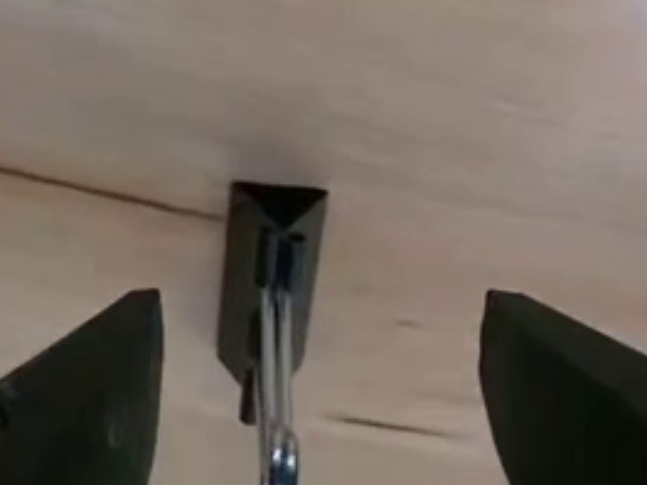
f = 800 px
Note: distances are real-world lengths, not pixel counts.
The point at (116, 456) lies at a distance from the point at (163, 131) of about 5.6 cm.
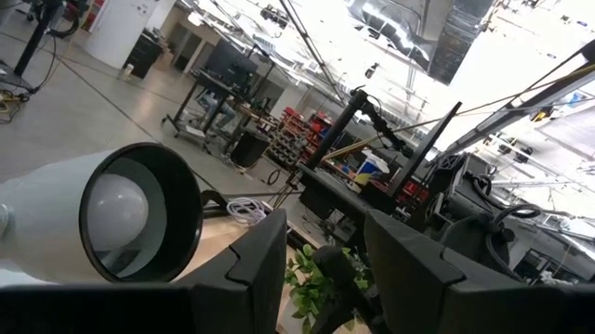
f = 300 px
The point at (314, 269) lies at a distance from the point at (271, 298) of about 39.5 cm.
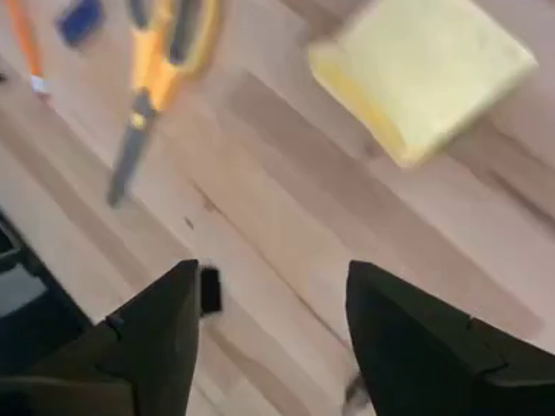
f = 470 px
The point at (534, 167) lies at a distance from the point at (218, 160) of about 18.2 cm.
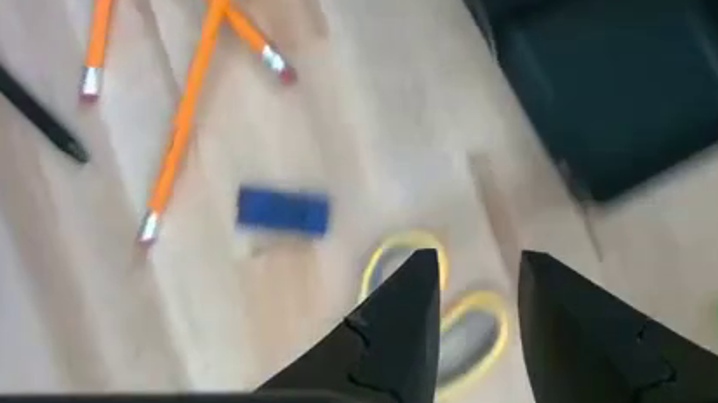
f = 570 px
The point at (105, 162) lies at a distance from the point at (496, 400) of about 24.3 cm.
